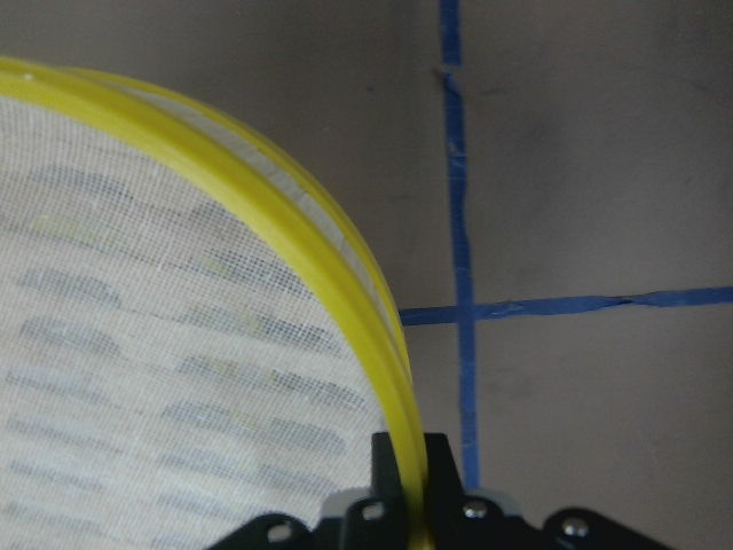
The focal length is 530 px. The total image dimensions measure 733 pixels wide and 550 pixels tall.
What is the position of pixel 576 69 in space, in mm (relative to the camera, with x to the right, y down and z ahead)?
(107, -106, 275)

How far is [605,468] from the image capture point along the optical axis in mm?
329

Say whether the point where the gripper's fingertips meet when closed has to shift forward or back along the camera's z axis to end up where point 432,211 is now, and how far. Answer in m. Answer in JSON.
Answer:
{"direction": "forward", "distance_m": 0.133}

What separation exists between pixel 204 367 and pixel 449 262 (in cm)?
17.4

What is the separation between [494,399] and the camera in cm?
31.9

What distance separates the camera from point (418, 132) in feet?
0.931

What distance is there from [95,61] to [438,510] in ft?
0.908

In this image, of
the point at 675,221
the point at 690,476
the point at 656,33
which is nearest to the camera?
the point at 656,33

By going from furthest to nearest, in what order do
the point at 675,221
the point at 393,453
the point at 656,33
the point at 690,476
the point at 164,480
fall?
the point at 690,476 > the point at 675,221 > the point at 656,33 > the point at 164,480 > the point at 393,453

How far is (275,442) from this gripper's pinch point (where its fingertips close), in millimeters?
41

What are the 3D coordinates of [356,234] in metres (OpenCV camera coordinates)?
(-0.003, -0.012, 0.153)

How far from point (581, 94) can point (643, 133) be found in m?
0.040

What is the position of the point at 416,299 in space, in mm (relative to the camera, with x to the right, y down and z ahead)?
(27, 14, 305)

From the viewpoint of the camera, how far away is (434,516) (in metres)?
0.118

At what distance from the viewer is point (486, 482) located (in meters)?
0.333

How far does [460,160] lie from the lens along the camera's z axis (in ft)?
0.941

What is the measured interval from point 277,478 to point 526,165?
0.676 ft

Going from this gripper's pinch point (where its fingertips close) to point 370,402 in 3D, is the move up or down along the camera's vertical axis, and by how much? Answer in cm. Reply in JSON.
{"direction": "up", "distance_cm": 2.2}

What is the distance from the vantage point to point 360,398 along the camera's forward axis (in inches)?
5.94

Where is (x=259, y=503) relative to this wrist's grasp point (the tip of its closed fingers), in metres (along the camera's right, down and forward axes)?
(-0.047, 0.015, 0.009)

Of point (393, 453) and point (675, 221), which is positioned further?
point (675, 221)

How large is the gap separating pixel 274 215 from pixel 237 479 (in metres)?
0.096

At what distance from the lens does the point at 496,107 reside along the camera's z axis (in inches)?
11.02

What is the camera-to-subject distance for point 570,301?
0.996 ft

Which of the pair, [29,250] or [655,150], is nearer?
[29,250]

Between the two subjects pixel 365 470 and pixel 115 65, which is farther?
pixel 115 65

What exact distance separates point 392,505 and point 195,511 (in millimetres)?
88
